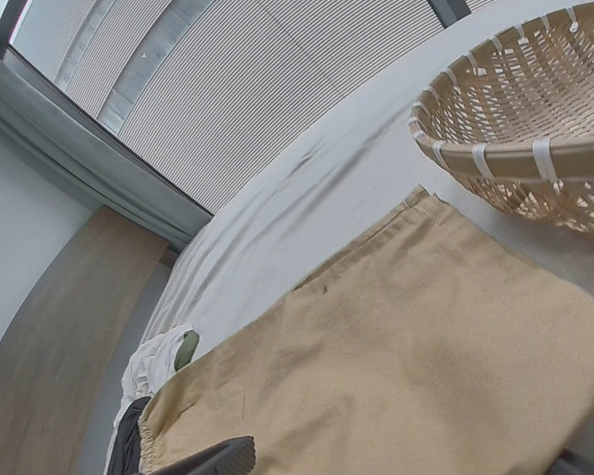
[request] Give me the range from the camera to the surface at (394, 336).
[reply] 155mm.
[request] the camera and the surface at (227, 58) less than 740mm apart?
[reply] No.
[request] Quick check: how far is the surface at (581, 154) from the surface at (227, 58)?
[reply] 1291mm.
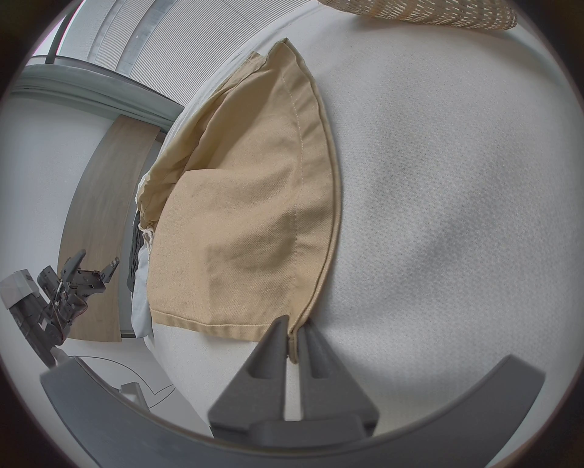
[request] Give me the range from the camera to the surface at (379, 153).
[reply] 65mm.
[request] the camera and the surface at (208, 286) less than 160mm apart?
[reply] Yes.
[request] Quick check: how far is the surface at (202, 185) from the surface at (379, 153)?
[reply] 138mm.
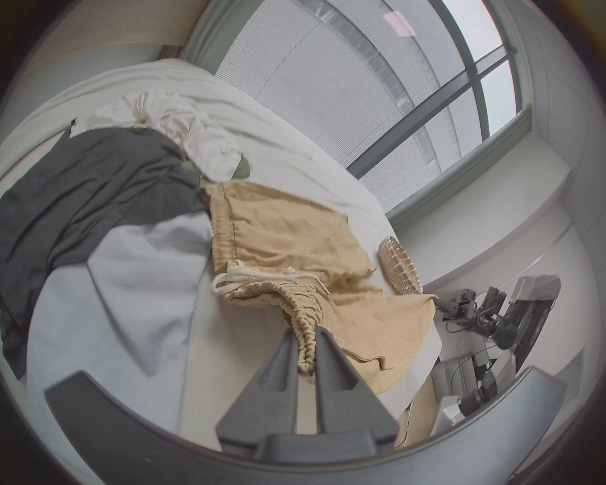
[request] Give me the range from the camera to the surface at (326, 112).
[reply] 1000mm.
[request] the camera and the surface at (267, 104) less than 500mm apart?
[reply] No.
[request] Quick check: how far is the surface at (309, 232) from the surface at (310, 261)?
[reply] 104mm.
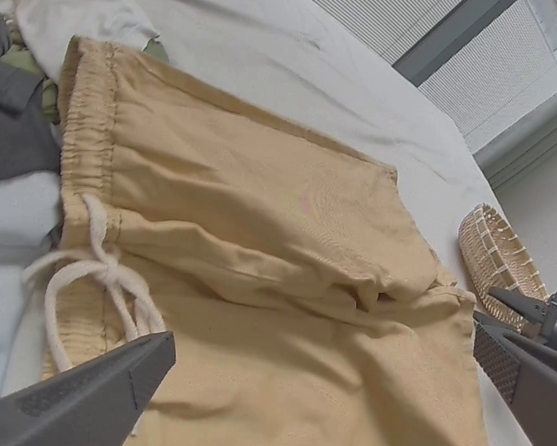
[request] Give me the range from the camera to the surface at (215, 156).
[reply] 264mm.
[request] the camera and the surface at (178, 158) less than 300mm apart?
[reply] Yes.
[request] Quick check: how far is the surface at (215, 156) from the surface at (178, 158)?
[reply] 78mm.
